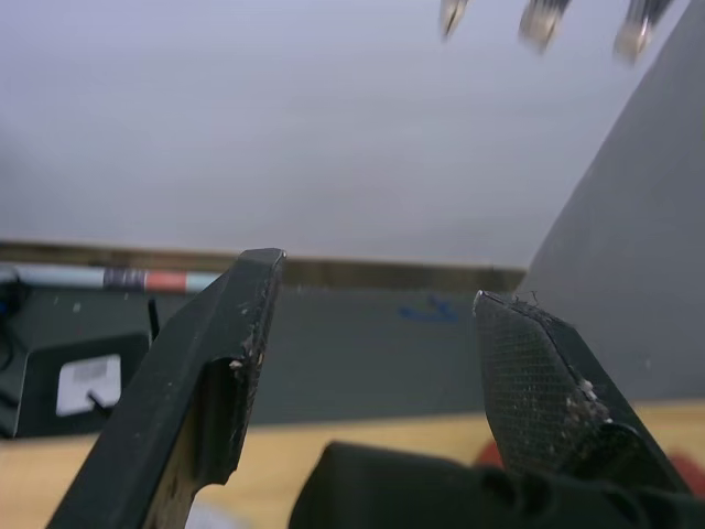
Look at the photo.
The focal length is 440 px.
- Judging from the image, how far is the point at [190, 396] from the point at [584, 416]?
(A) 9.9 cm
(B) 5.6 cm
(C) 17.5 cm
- B
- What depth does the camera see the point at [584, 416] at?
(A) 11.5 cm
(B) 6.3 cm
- B
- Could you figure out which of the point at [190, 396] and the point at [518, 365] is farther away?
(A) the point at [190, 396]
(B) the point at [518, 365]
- B
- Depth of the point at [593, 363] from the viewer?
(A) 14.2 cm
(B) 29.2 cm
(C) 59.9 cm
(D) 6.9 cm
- D
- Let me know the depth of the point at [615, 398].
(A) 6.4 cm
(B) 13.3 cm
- A
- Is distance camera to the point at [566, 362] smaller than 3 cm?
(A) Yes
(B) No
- B
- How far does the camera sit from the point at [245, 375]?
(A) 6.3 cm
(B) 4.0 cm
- A
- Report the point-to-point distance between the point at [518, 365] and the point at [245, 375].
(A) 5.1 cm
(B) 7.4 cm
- A
